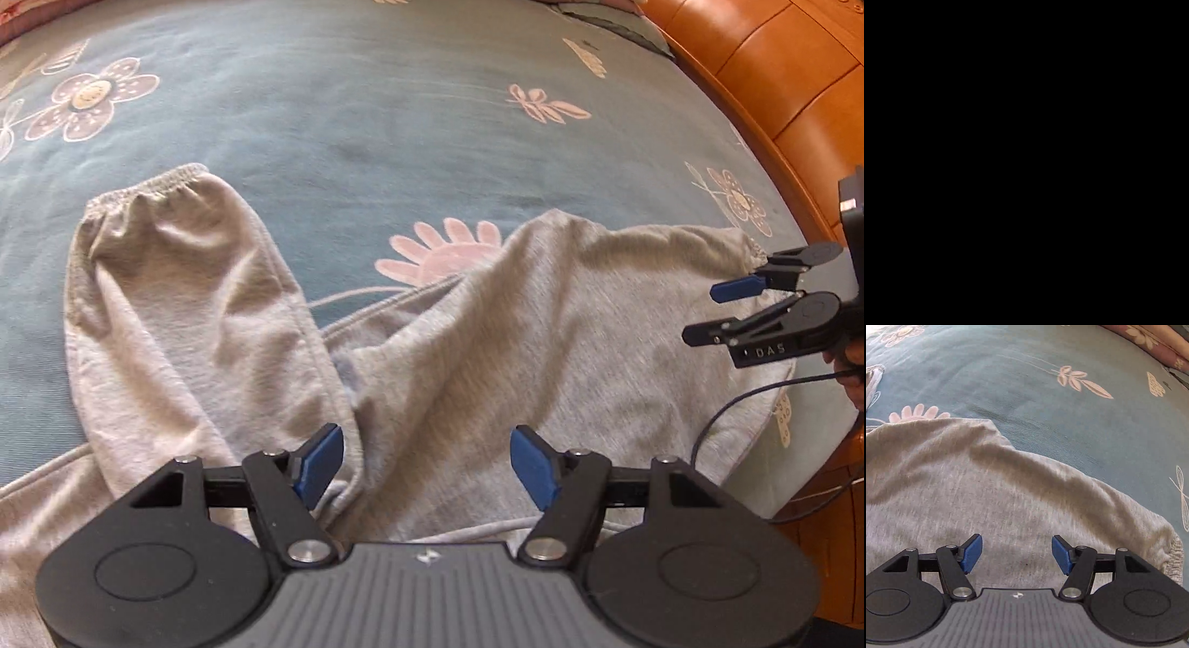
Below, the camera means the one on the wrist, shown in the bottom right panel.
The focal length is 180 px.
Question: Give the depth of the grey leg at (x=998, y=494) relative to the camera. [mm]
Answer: About 196 mm.

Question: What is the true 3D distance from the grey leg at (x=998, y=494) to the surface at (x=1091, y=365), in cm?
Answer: About 36 cm.

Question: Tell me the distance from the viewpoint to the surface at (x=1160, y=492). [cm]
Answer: The surface at (x=1160, y=492) sits about 25 cm away.

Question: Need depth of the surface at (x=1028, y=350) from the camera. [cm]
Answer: About 31 cm.

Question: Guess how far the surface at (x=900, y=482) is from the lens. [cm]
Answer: I'd estimate 18 cm.

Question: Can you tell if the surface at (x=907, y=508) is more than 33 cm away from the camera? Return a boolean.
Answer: False

